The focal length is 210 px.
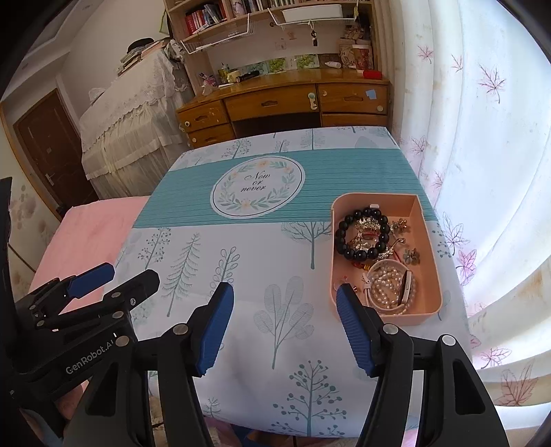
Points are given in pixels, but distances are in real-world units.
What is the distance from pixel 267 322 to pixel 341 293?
167 millimetres

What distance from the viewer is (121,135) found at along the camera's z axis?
1076 millimetres

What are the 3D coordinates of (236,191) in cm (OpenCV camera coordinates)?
(-10.1, -9.6, 42.9)

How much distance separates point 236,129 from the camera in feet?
3.556

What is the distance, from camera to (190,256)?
0.341 metres

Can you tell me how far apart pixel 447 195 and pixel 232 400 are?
54.9cm

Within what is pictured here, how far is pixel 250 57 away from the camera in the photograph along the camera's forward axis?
109.9 centimetres

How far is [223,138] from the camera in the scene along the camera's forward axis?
1140 millimetres

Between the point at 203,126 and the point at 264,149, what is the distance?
0.825 metres

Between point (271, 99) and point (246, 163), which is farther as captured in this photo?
point (271, 99)

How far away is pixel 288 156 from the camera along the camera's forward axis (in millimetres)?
475

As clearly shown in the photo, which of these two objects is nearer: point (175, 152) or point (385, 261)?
point (385, 261)

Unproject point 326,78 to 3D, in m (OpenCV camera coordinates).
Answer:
(0.204, -0.760, 0.789)

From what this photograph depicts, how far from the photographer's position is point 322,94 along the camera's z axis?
0.831 metres

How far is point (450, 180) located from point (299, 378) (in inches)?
18.43

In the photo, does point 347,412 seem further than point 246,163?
No

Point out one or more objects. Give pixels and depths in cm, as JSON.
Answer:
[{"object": "tree-print tablecloth", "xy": [276, 275], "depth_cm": 28.9}]

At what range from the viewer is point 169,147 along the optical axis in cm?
114.4
